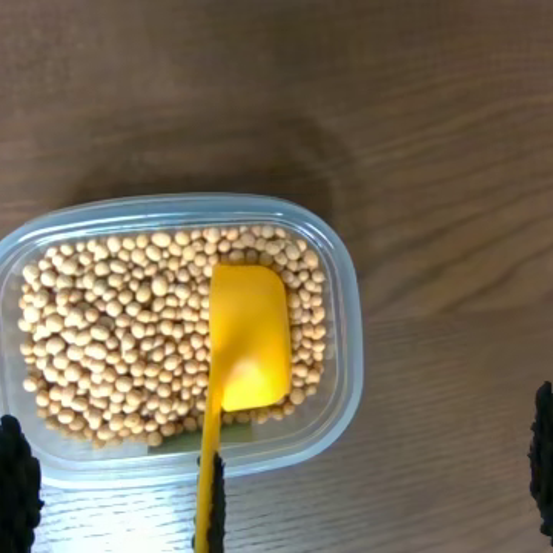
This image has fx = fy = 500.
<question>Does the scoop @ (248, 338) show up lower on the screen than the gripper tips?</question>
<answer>No.</answer>
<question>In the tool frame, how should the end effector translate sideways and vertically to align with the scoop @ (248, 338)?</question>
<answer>Go 0.8 centimeters to the left and 4.0 centimeters down.</answer>
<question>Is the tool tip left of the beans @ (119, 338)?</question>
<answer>No</answer>
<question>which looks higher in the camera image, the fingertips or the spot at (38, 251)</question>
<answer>In the camera image, the spot at (38, 251) appears higher than the fingertips.</answer>
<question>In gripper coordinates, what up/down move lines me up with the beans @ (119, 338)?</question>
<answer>In gripper coordinates, the vertical correction needed to align with the beans @ (119, 338) is 4.6 centimeters down.</answer>
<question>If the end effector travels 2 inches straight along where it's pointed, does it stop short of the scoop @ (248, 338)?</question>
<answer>Yes</answer>
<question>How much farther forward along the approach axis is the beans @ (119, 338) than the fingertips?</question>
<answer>11.5 centimeters ahead.</answer>
